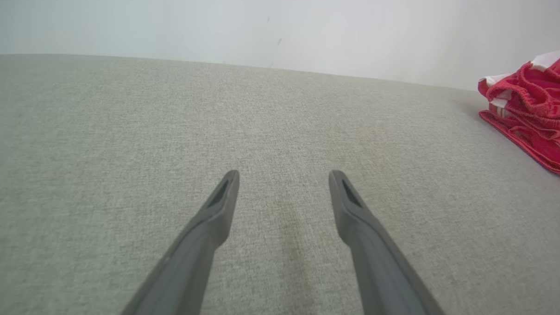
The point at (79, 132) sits 6.3 inches from the camera.
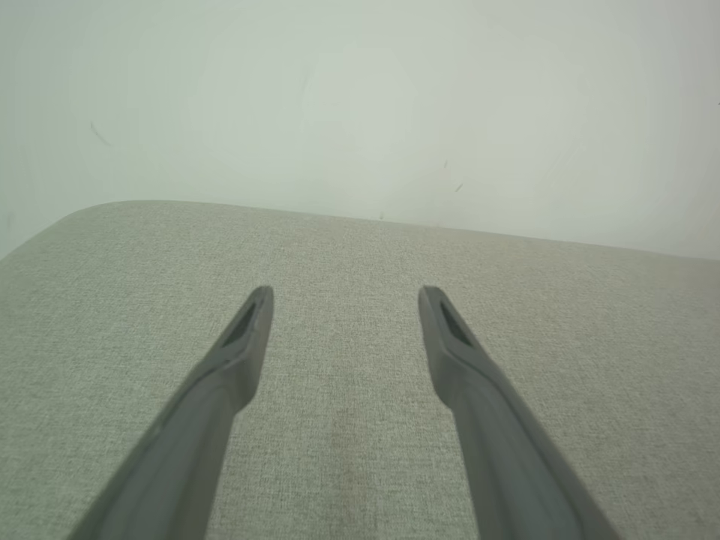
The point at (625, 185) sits 24.2 inches from the camera.
